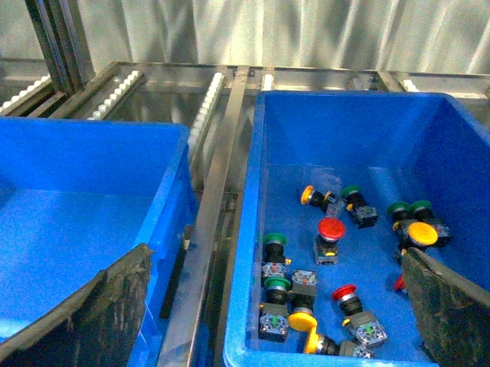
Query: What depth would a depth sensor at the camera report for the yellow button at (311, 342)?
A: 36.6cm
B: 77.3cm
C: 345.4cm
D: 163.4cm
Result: A: 36.6cm
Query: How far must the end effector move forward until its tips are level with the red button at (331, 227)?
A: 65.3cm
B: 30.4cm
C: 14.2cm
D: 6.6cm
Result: B: 30.4cm
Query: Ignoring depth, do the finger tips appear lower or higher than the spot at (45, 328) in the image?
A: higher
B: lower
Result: A: higher
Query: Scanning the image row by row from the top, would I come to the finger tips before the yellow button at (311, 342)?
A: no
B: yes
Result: B: yes
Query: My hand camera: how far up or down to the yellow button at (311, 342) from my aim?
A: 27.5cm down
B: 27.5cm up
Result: A: 27.5cm down
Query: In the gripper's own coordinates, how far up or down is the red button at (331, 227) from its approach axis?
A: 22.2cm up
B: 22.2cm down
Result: B: 22.2cm down
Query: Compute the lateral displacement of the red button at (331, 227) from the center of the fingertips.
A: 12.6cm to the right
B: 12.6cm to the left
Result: A: 12.6cm to the right
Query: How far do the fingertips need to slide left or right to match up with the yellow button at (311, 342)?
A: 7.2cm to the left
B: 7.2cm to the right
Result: B: 7.2cm to the right
